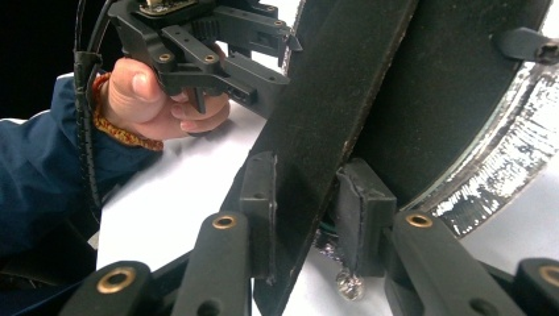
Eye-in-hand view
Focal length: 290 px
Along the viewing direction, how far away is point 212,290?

4.7 centimetres.

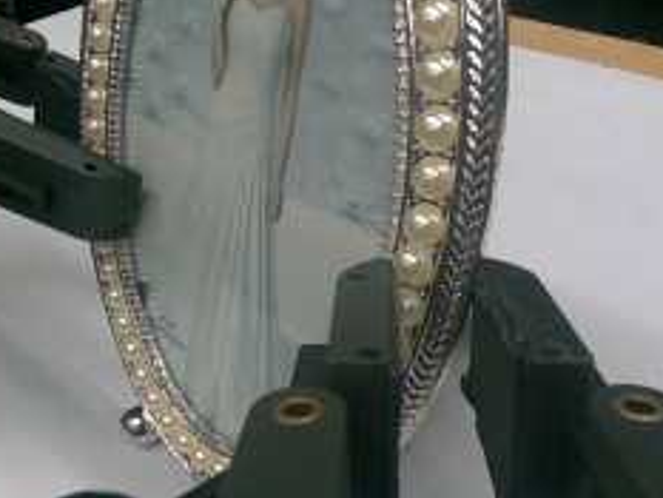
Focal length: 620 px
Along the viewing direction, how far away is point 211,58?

14.0 centimetres.

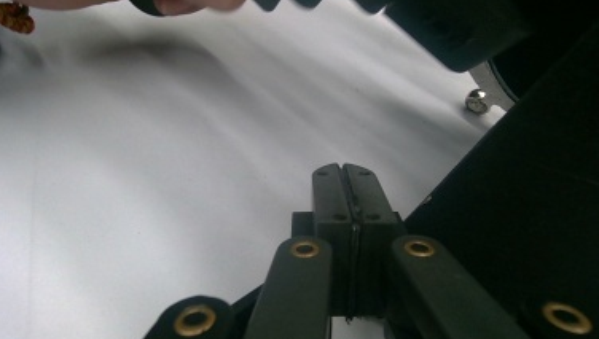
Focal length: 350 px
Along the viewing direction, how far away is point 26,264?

11.0 centimetres.

